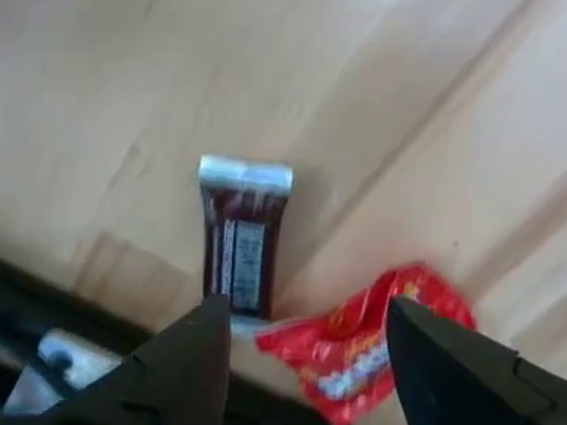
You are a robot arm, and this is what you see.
Operator: Depth estimate for point (x=516, y=385), please. Reply in plain English.
Robot: 6.6 cm.
Operator: The red candy @ (x=371, y=341) — depth? Reply in plain English.
Robot: It's 18.0 cm away.
Operator: Could you estimate how far the dark brown candy @ (x=244, y=239) is from the camera? Reply in plain English.
Robot: I'd estimate 16.5 cm.
Operator: Quick one: point (x=235, y=98) nearer the lens than point (x=270, y=422)?
Robot: Yes
